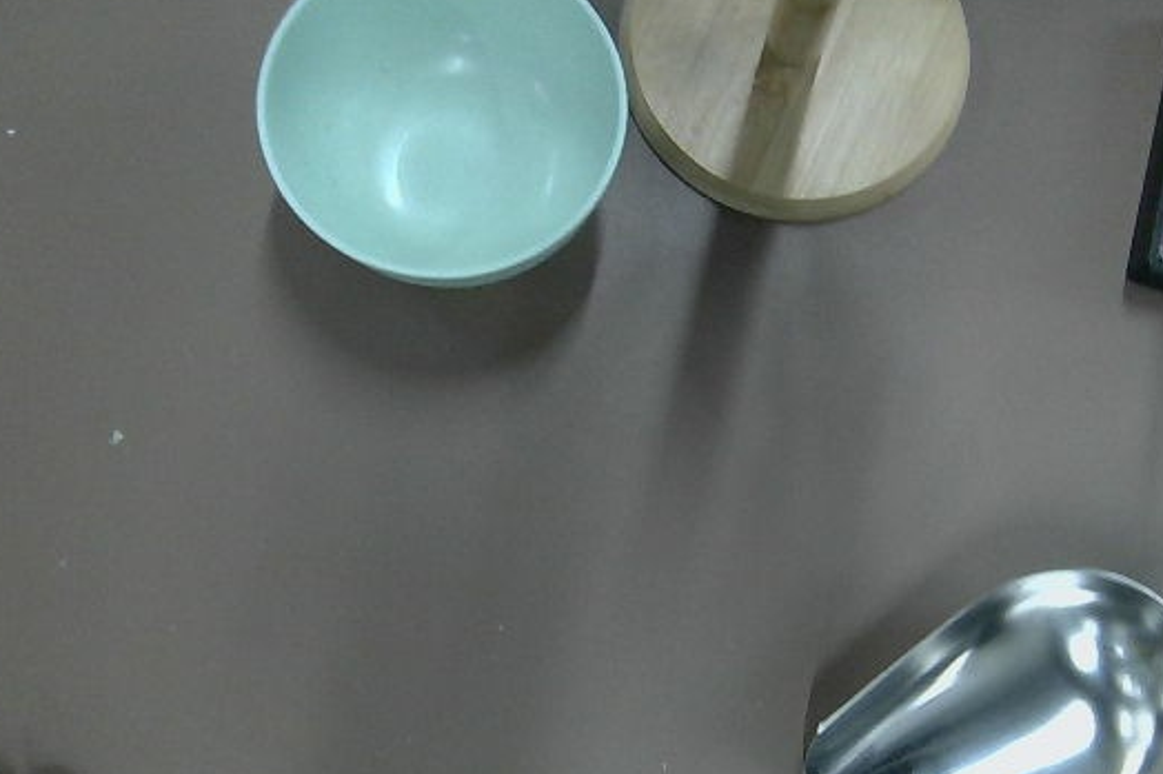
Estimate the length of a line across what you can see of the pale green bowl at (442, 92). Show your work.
Physical size ≈ 13.1 cm
Opposite edges: (258, 117), (624, 117)
Apparent size = 624 − 258 = 366 px
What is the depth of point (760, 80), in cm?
42.8
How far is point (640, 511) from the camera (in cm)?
41.1
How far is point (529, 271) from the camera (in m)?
0.42
